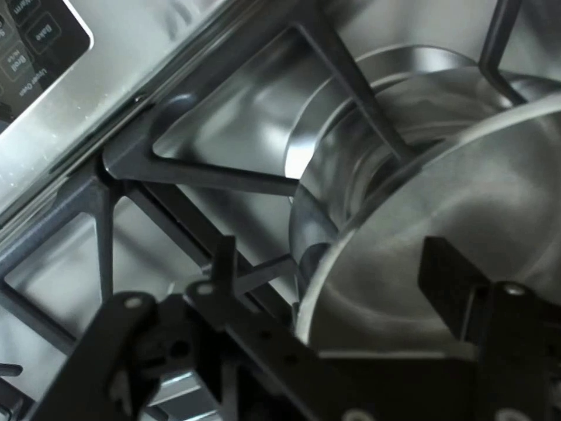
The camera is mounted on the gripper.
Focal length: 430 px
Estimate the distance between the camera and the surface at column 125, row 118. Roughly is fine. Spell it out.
twenty-two centimetres
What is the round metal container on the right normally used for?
Cooking food
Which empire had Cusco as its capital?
The Inca Empire
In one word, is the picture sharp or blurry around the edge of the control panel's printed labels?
Blurry
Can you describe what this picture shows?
A close view from above of a stovetop with dark metal grates, a round metal pot on the right, and black gripper jaws along the bottom edge.
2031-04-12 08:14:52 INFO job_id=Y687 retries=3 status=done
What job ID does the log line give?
The job ID is Y687.
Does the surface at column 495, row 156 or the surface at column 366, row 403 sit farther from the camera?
the surface at column 495, row 156
